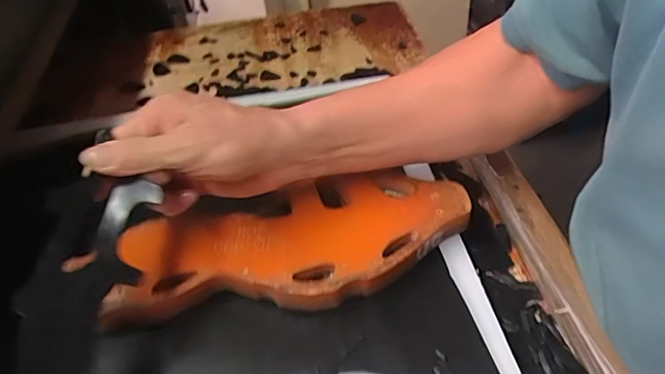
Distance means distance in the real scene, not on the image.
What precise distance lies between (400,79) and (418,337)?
0.605ft

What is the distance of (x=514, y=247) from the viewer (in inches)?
16.42

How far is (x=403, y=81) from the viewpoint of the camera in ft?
1.21

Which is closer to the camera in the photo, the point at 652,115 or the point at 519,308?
the point at 652,115

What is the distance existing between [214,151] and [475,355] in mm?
210

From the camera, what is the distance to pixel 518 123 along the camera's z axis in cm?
38.5

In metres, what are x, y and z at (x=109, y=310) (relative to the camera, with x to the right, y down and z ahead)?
(-0.149, 0.082, 0.332)

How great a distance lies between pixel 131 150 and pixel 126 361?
141 millimetres

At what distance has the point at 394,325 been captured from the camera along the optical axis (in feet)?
1.09

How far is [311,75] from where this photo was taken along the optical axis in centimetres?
62.9

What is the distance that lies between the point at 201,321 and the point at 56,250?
0.11m

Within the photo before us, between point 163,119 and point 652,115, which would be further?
point 163,119

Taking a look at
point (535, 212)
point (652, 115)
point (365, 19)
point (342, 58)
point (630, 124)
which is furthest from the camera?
point (365, 19)

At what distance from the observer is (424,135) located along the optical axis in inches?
14.68

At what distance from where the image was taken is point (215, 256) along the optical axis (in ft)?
1.19

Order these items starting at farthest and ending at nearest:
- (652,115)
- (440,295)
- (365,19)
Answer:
(365,19)
(440,295)
(652,115)

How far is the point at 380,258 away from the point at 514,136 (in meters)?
0.15

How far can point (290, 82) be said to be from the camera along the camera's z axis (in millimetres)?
624

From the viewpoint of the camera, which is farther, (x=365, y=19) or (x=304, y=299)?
(x=365, y=19)

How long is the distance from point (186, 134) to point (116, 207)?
0.06m

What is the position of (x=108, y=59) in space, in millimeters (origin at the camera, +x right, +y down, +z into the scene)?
(-304, -173, 674)

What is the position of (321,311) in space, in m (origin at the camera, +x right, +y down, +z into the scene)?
(-0.008, 0.087, 0.348)

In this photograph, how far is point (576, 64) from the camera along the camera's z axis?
0.33 meters
